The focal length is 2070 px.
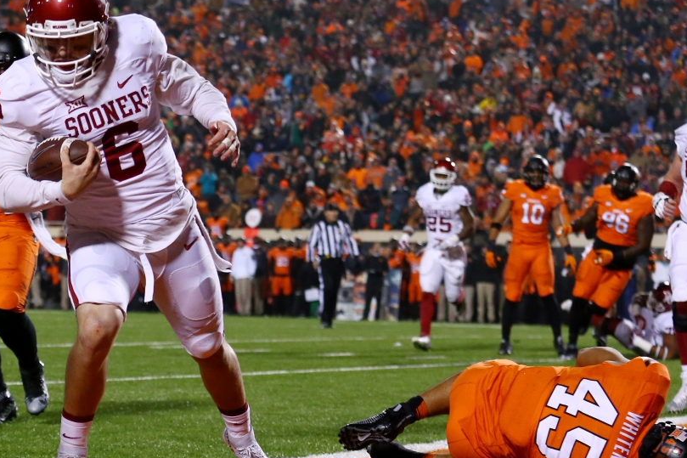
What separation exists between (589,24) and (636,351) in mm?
20260

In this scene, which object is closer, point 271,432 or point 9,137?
point 9,137

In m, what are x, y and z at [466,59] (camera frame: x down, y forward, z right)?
(-3.17, 38.87, 2.31)

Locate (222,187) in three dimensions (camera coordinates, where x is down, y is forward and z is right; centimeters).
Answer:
(-72, 3572, -209)

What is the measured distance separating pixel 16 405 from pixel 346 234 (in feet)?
53.6

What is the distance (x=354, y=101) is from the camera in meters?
38.8

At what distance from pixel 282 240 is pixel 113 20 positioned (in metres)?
25.1

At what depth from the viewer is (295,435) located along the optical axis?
1011 centimetres

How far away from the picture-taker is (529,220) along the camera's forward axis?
19.8 meters

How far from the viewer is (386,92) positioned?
129 ft

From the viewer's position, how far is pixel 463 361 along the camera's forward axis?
17.5m

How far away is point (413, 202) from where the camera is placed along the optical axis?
30.9 meters

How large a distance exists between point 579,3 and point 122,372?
25.6 meters

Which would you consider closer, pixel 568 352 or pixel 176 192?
pixel 176 192

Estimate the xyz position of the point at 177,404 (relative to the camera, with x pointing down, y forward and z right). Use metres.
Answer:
(1.04, 12.20, -0.98)

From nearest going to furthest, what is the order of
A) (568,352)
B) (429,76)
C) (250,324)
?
(568,352), (250,324), (429,76)

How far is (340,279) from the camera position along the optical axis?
28122mm

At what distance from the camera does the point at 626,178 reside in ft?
61.1

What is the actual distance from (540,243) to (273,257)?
1269 cm

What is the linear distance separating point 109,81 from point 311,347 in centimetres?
1373

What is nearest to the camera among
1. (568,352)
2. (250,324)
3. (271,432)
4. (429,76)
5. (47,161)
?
(47,161)

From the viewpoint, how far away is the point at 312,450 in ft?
30.6

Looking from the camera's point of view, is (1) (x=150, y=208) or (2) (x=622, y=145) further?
(2) (x=622, y=145)
